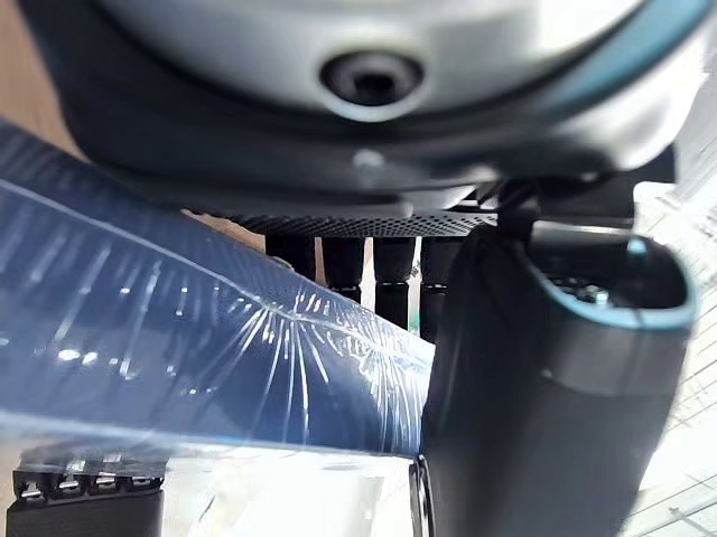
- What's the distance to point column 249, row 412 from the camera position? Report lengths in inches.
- Approx. 2.5 inches
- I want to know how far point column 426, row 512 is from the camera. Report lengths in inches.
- Approx. 3.2 inches
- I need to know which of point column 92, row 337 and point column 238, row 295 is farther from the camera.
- Point column 238, row 295
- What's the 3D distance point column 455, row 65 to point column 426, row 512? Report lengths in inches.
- Approx. 3.5 inches
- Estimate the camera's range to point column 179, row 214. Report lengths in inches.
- Approx. 2.7 inches
